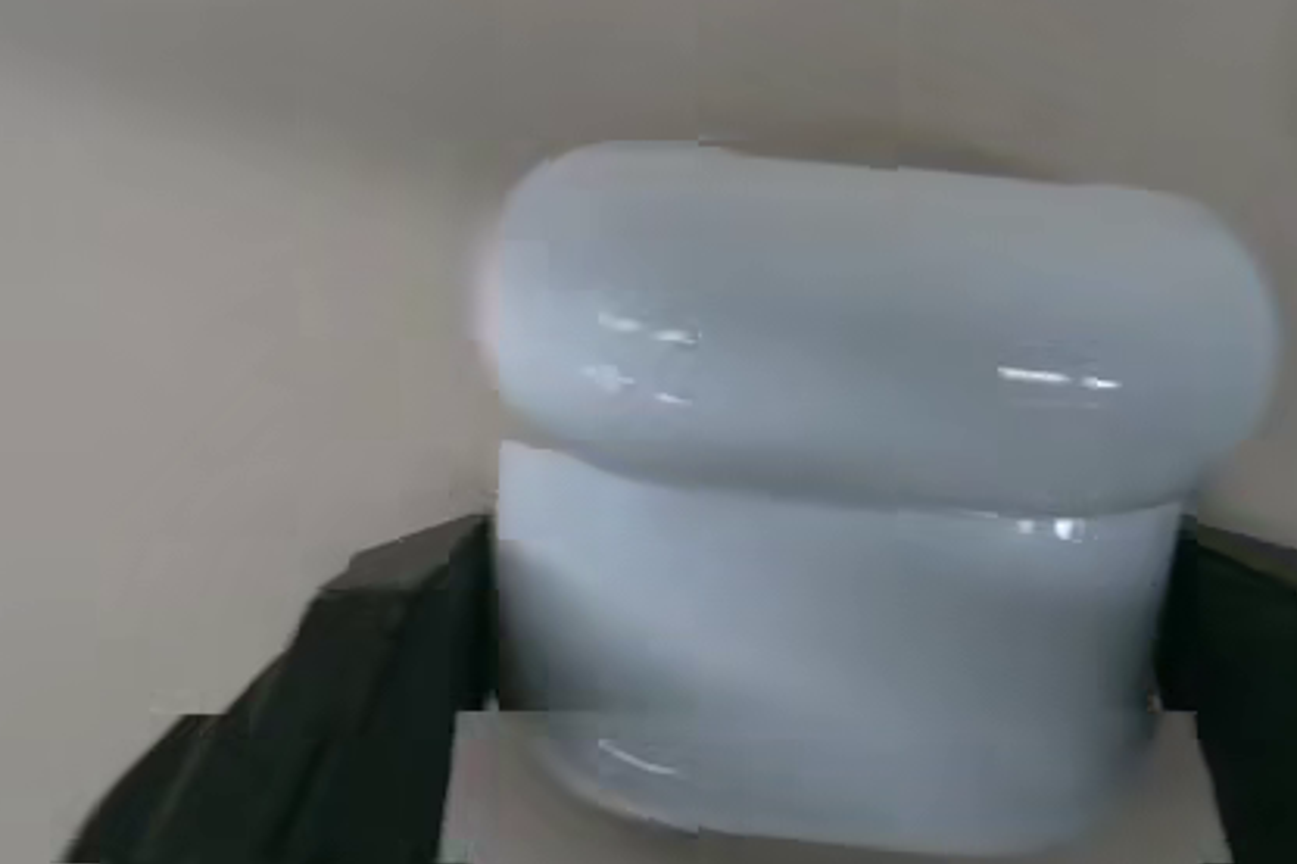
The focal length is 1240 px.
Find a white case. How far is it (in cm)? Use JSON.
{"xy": [871, 525], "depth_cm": 8.5}
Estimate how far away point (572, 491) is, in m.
0.089
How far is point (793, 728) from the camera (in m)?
0.090
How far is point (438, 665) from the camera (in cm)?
8.7
